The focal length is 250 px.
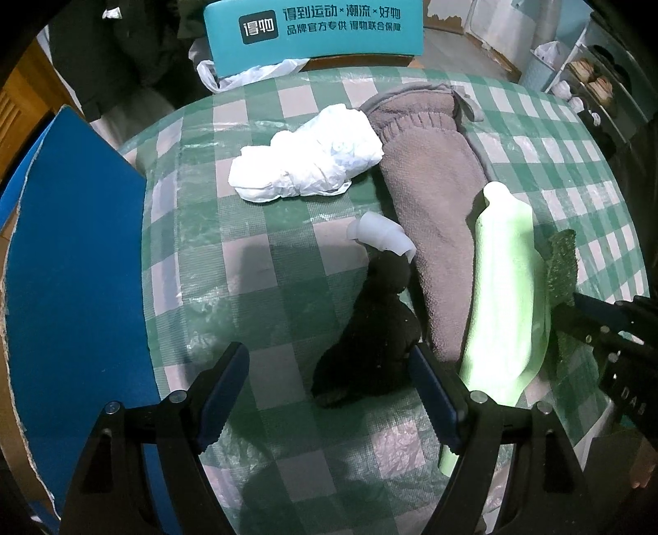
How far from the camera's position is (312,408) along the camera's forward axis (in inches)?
5.18

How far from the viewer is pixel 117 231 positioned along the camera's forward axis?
0.125 meters

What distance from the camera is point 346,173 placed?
5.45 inches

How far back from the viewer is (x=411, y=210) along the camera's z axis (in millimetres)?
129

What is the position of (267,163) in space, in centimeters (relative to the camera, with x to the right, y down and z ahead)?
(-3.5, -6.6, 13.2)

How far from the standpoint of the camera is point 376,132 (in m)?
0.135

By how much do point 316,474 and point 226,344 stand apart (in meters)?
0.097

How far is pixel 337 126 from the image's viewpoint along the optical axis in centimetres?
12.0

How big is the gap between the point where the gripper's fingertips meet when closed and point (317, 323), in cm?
1.8

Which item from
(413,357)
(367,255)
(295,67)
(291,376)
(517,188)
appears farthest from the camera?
(295,67)

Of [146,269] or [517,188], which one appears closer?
[146,269]

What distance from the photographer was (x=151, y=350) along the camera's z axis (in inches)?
5.29

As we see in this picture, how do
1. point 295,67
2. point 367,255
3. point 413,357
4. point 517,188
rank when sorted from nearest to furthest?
point 413,357 → point 367,255 → point 517,188 → point 295,67

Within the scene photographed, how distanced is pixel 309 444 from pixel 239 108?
257mm

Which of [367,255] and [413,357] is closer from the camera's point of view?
[413,357]

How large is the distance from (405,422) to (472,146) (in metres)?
0.183

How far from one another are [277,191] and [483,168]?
134mm

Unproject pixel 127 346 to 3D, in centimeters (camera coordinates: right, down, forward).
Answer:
(-12.3, 4.2, 11.4)

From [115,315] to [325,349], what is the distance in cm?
13.1

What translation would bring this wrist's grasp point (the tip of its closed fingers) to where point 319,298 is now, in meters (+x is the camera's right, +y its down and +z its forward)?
(-0.005, -0.022, 0.019)

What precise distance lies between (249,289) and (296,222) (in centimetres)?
5.3

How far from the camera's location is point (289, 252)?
15.4 centimetres

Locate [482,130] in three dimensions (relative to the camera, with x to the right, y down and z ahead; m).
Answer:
(0.156, -0.148, 0.187)

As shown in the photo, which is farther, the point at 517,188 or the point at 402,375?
the point at 517,188

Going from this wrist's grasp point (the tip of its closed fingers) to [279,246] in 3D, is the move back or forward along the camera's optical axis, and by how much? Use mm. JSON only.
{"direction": "forward", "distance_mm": 24}

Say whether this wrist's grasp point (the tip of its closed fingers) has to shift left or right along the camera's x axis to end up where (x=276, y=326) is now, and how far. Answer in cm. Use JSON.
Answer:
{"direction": "left", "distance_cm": 2.9}

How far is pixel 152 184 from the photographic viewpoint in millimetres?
160
